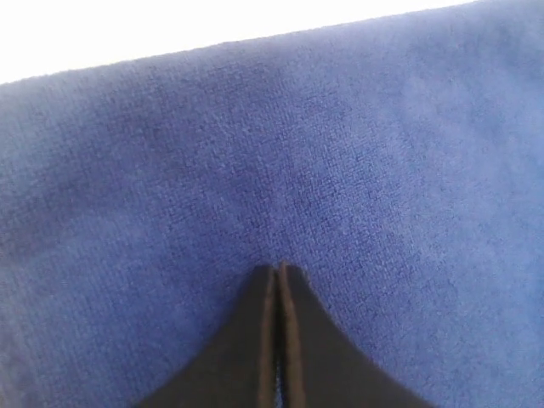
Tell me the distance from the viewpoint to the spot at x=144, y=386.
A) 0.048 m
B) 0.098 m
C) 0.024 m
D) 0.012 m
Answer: B) 0.098 m
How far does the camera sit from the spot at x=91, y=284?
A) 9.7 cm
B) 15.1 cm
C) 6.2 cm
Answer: A) 9.7 cm
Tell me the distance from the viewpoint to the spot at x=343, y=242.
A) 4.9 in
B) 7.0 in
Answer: A) 4.9 in
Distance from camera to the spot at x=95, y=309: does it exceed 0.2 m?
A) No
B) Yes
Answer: A) No
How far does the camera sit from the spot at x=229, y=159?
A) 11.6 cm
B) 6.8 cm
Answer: A) 11.6 cm
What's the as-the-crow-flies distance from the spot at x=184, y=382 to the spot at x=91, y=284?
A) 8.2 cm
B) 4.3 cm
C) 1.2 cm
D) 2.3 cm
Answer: B) 4.3 cm
